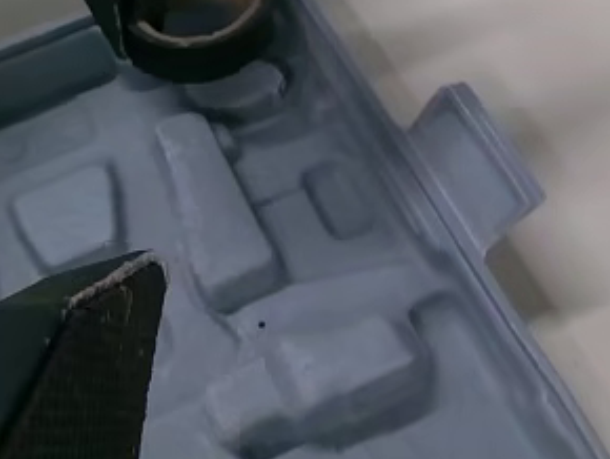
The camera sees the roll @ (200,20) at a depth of 23.1 cm.
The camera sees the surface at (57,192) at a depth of 22.7 cm.
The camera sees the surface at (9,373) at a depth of 6.9 cm.
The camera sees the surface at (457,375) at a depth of 19.2 cm.
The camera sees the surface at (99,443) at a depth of 8.1 cm.
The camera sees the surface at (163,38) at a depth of 21.8 cm.
